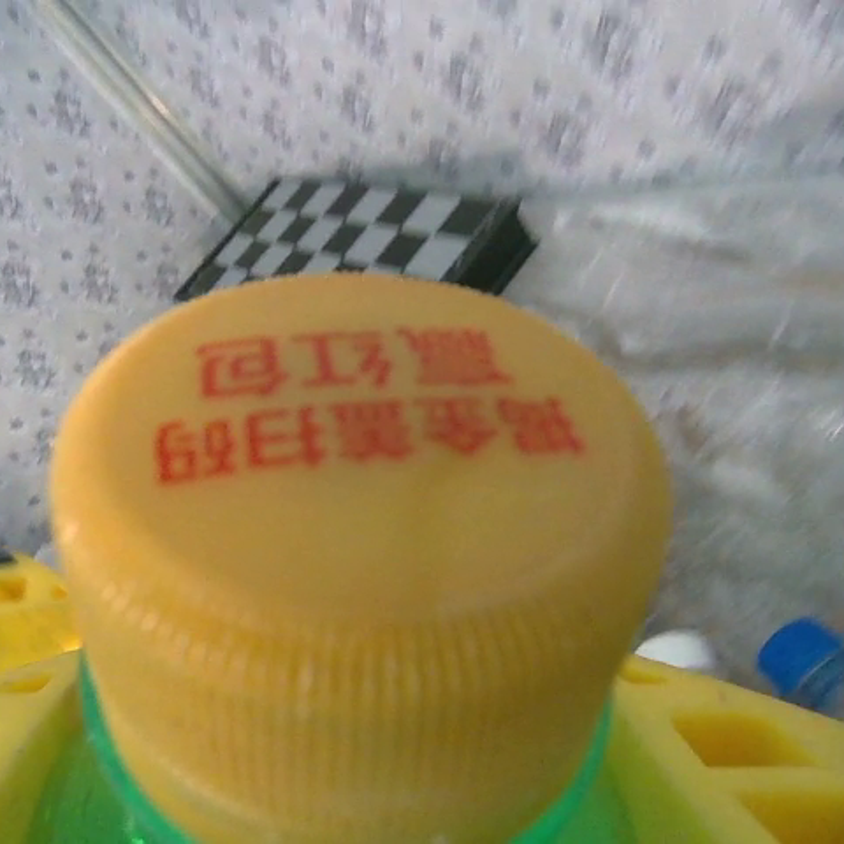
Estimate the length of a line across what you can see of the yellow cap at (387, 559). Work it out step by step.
Physical size: about 4.7 cm
Edges: (62, 559), (660, 559)
Size in the image = 660 - 62 = 598 px
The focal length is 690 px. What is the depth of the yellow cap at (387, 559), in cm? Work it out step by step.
Distance = focal length * physical size / size in the image = 690 * 4.7 / 598 = 5.4 cm
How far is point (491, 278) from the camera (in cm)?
50.4
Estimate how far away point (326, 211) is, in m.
0.66
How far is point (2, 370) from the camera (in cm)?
69.6
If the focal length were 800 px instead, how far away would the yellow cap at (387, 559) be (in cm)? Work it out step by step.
Distance = focal length * physical size / size in the image = 800 * 4.7 / 598 = 6.3 cm
